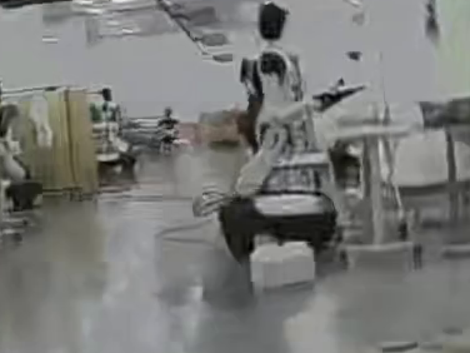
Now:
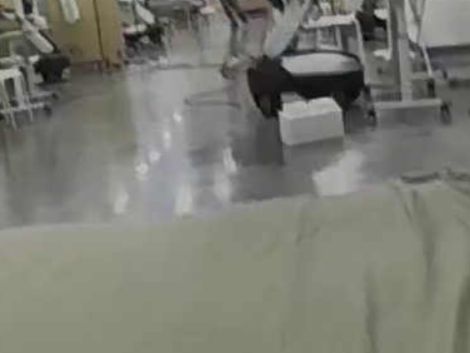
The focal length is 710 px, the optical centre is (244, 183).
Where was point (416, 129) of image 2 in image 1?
[388, 273]
